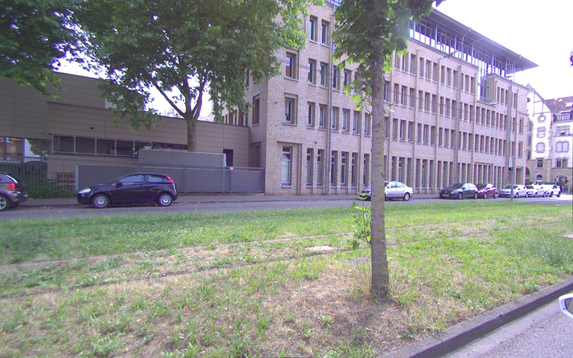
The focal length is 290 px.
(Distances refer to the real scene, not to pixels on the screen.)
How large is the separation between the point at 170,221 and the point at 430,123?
30.7 metres

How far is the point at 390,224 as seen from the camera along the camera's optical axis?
898 centimetres

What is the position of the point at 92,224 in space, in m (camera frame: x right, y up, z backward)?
(-4.99, -1.06, -7.49)

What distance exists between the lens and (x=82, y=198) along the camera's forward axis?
12173 millimetres

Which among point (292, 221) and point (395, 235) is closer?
point (395, 235)

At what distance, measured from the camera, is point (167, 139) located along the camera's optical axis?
20653 mm

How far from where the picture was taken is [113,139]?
895 inches

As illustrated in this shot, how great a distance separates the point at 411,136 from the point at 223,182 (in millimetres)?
20244

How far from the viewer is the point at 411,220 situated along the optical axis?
978 centimetres

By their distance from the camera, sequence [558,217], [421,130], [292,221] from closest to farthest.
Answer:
1. [292,221]
2. [558,217]
3. [421,130]

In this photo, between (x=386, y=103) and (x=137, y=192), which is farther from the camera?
(x=137, y=192)

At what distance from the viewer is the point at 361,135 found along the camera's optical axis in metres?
26.1

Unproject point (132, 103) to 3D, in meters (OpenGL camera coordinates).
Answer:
(-7.39, 3.55, -13.88)

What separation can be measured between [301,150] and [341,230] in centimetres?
1567

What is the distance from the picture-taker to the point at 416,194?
2672 cm

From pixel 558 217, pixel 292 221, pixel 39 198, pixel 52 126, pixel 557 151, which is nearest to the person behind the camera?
pixel 292 221

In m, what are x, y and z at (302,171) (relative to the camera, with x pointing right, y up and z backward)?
(1.09, 0.69, -22.87)

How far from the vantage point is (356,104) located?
338 centimetres

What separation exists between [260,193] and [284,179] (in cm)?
261

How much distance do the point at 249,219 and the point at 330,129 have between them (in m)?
16.9

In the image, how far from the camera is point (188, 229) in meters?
6.95

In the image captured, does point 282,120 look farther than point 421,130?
No

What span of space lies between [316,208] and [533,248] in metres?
7.35
